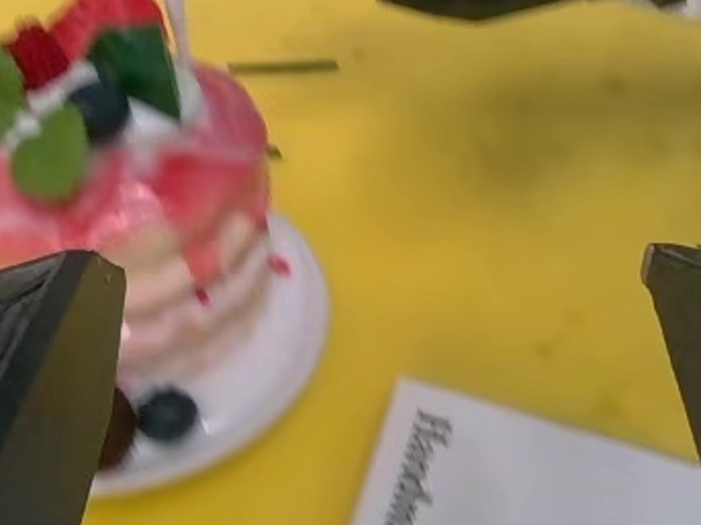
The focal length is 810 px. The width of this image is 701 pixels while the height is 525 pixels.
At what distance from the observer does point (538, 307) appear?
25.4 cm

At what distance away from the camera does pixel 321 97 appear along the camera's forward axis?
1.097ft

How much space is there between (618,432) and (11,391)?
18.8cm

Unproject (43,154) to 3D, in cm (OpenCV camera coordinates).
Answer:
(-6.3, -2.2, 16.2)

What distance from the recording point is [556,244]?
10.92 inches

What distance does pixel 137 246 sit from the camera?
0.171 metres

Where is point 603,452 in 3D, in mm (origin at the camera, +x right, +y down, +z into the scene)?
(63, 47, 209)

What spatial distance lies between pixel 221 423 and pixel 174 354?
20 mm

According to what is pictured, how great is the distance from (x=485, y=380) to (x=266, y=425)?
0.219 ft

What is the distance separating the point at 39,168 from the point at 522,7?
132mm

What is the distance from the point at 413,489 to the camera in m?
0.195

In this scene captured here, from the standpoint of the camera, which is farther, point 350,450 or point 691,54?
point 691,54

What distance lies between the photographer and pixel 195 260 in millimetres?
182

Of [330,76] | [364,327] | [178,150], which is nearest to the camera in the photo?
[178,150]

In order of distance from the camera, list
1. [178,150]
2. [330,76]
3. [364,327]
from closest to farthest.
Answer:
1. [178,150]
2. [364,327]
3. [330,76]

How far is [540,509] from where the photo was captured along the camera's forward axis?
0.195 m

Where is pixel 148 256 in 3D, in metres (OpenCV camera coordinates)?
(-0.044, -0.001, 0.173)

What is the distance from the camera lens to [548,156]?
0.317 meters

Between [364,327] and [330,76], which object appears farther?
[330,76]

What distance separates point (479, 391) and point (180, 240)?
9.8cm

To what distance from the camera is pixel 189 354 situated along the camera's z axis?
7.70 inches

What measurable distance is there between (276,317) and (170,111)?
0.223 feet
